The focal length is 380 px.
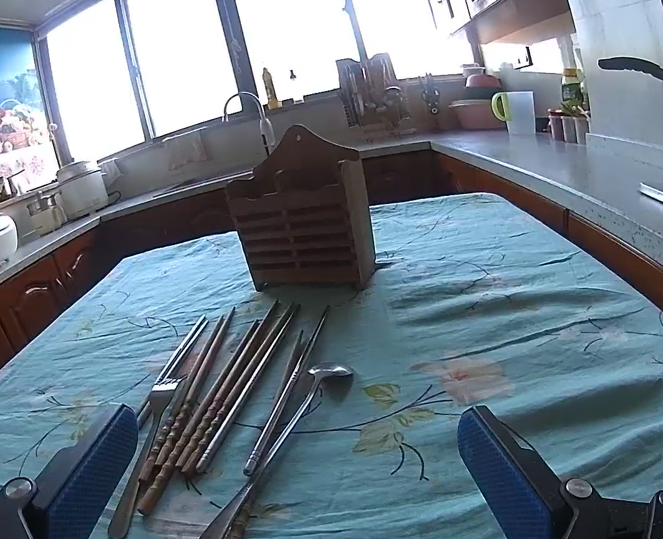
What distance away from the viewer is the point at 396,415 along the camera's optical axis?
23.3cm

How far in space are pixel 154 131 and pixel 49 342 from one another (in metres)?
1.98

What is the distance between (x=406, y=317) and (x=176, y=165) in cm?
191.5

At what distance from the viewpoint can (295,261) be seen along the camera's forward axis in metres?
0.43

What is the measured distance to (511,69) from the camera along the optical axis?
1.52 meters

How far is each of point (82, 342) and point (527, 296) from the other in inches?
20.44

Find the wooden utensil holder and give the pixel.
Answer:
(305, 236)

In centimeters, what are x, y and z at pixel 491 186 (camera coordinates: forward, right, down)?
(79.9, 36.0, -18.9)

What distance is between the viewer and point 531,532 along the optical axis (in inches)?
2.33

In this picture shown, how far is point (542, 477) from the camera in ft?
0.22

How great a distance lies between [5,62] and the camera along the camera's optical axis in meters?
1.45

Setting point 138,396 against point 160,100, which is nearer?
point 138,396

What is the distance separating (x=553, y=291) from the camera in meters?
0.32

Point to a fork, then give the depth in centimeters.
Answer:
(154, 417), 26.4 centimeters

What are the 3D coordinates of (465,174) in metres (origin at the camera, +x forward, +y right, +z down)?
(0.989, 0.369, -0.260)

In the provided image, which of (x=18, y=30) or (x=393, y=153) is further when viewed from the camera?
(x=18, y=30)

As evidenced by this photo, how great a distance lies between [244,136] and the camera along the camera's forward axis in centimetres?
185.3

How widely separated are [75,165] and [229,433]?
2.01 metres

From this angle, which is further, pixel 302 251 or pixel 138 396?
pixel 302 251

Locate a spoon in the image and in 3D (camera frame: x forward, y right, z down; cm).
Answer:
(329, 372), at (27.5, -0.1, 7.5)
